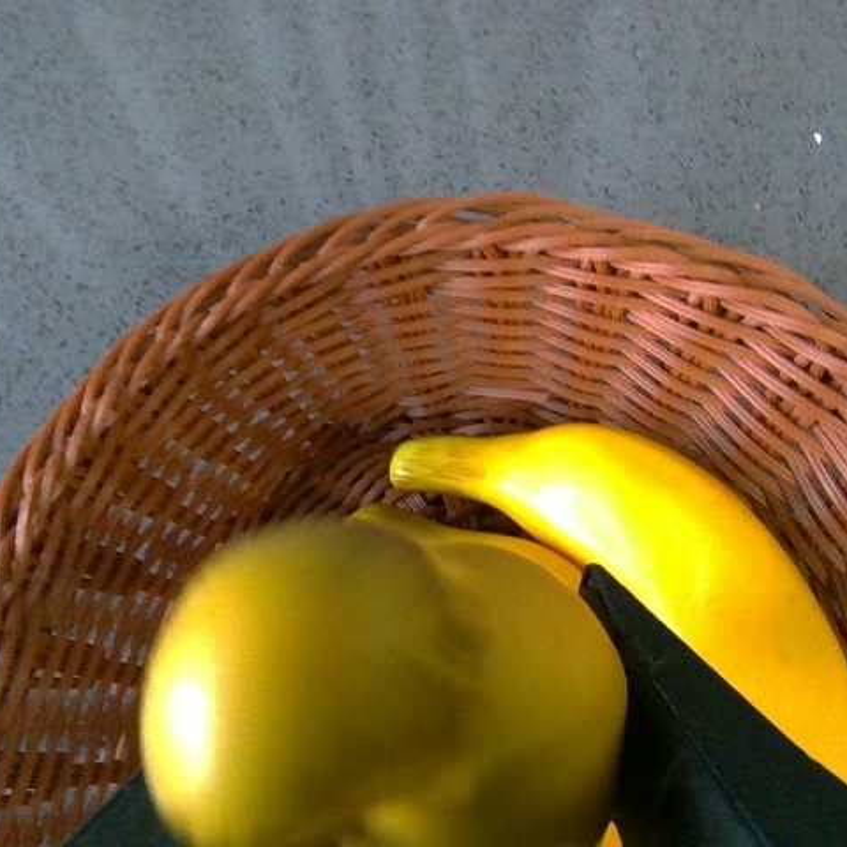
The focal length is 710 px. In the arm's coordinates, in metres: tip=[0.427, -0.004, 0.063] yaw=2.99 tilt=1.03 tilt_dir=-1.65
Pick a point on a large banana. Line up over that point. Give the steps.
Large banana: at (616, 502)
Going straight down, the gripper lands at: (453, 589)
Error right in the image ≈ 0.036 m
Error up in the image ≈ 0.035 m
Image right, in the arm's axes = (cos(yaw), sin(yaw)) = (cos(2.99), sin(2.99)) = (-0.989, 0.151)
Image up, in the arm's axes = (-sin(yaw), cos(yaw)) = (-0.151, -0.989)
Move = error right · image right + error up · image up = 0.036 · (-0.989, 0.151) + 0.035 · (-0.151, -0.989) = (-0.041, -0.029) m
Goal = tip + move = (0.427, -0.004) + (-0.041, -0.029) = (0.386, -0.033) m
Length of the move = √((-0.041)² + (-0.029)²) = 0.050 m
Lined up already (within 0.02 m)? 0.050 ≥ 0.02, so no
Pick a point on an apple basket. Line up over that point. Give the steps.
Apple basket: at (260, 401)
Going straight down, the gripper lands at: (453, 589)
Error right in the image ≈ -0.053 m
Error up in the image ≈ 0.071 m
Image right, in the arm's axes = (cos(yaw), sin(yaw)) = (cos(2.99), sin(2.99)) = (-0.989, 0.151)
Image up, in the arm's axes = (-sin(yaw), cos(yaw)) = (-0.151, -0.989)
Move = error right · image right + error up · image up = -0.053 · (-0.989, 0.151) + 0.071 · (-0.151, -0.989) = (0.042, -0.078) m
Goal = tip + move = (0.427, -0.004) + (0.042, -0.078) = (0.469, -0.082) m
Length of the move = √(0.042² + (-0.078)²) = 0.089 m
Lined up already (within 0.02 m)? 0.089 ≥ 0.02, so no
